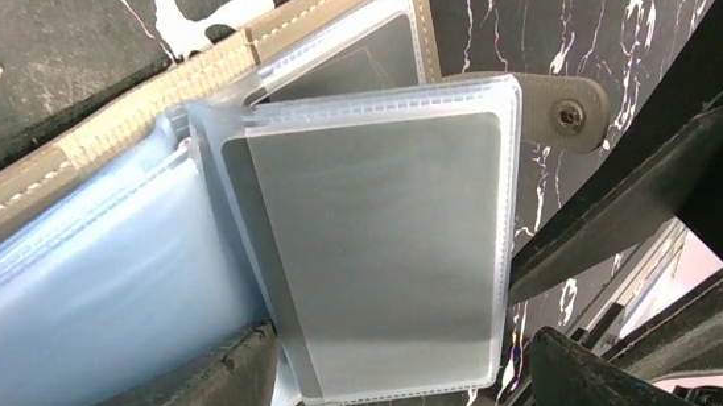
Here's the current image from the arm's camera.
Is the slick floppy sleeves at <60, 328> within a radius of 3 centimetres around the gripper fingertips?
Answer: No.
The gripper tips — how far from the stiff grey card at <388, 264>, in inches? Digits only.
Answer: 1.1
